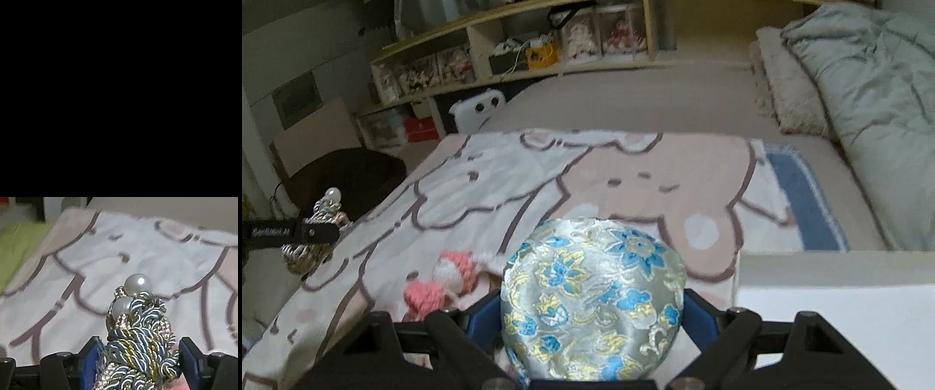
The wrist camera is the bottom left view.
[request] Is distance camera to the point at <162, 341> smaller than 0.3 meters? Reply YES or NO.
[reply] YES
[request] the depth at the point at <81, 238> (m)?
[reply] ~0.564 meters
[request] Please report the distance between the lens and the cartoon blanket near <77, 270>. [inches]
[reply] ~18.8 inches
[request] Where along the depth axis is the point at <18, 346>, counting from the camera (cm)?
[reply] ~34.1 centimeters
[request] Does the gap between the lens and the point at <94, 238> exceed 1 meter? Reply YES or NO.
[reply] NO
